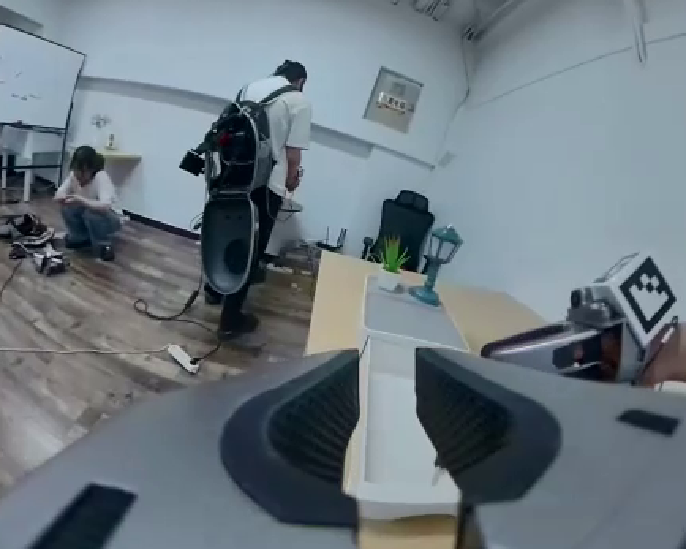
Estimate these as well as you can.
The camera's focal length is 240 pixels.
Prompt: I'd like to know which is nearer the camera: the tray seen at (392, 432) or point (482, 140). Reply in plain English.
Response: The tray seen at (392, 432), by the look of it.

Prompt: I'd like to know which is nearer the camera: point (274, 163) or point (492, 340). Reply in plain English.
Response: Point (492, 340), by the look of it.

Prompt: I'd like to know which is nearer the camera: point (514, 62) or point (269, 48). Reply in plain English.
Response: Point (514, 62), by the look of it.

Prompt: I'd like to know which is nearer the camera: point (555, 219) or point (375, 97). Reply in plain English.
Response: Point (555, 219), by the look of it.

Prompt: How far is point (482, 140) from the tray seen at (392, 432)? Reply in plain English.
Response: I get 1.993 m.

